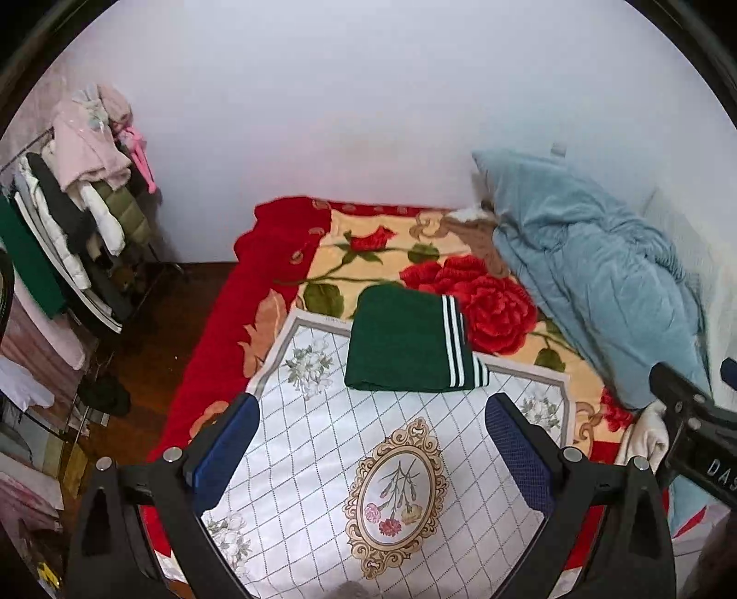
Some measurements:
What's the depth of the spot at pixel (x=140, y=391) in this frame?
[1] 1.81 meters [2] 2.96 meters [3] 1.10 meters
[3]
Distance, the spot at pixel (x=198, y=291) to the spot at pixel (x=412, y=433)?
[1] 0.96 meters [2] 1.52 meters
[2]
Estimate the camera's range to the spot at pixel (x=198, y=291).
[1] 1.07 meters [2] 1.51 meters
[2]
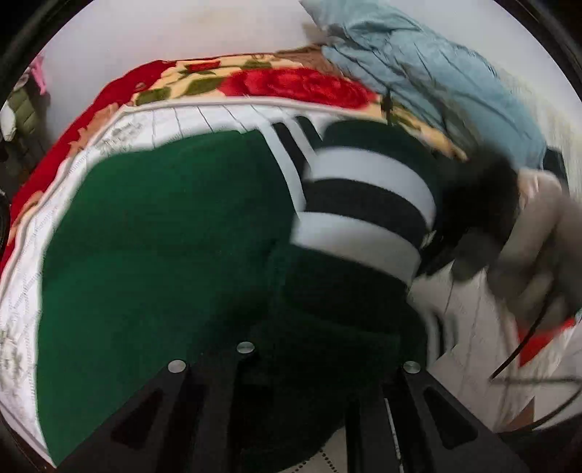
What's the depth of the spot at pixel (x=210, y=71) in this frame?
[1] 1.05 meters [2] 0.59 meters
[2]
Distance, the spot at pixel (x=431, y=85) to the spot at pixel (x=345, y=80)?
[1] 0.10 meters [2] 0.30 meters [3] 0.06 meters [4] 0.17 meters
[2]
Estimate the camera's range to the spot at pixel (x=134, y=135).
[1] 0.20 meters [2] 0.34 meters
[2]
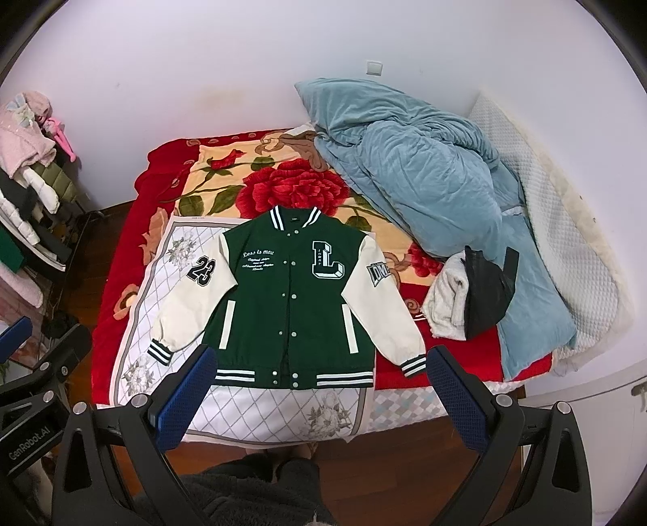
What's the depth of the spot at pixel (x=508, y=121) in this frame?
[1] 0.86 meters [2] 0.60 meters [3] 0.42 meters [4] 1.24 meters
[1]
Distance, the spot at pixel (x=436, y=268) to the spot at pixel (x=508, y=121)?
[1] 2.21 meters [2] 1.48 meters [3] 0.98 meters [4] 3.32 meters
[3]
Estimate the camera's range to the spot at pixel (x=354, y=213).
[1] 1.01 meters [2] 1.85 meters
[1]
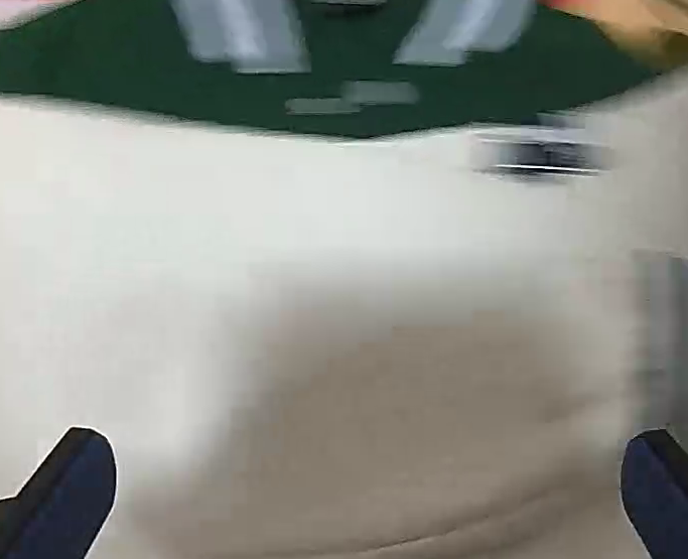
What's the depth of the spot at pixel (x=362, y=376) in this frame?
[1] 0.26 meters [2] 0.49 meters
[1]
Distance, the spot at pixel (x=4, y=125) to the spot at pixel (x=26, y=18)?
[1] 0.08 meters [2] 0.04 meters
[1]
Estimate the camera's range to the spot at pixel (x=26, y=18).
[1] 0.31 meters [2] 0.17 meters
[1]
